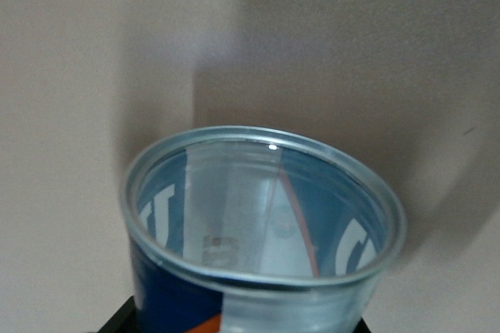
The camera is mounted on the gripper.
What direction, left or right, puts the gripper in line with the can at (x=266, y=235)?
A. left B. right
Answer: B. right
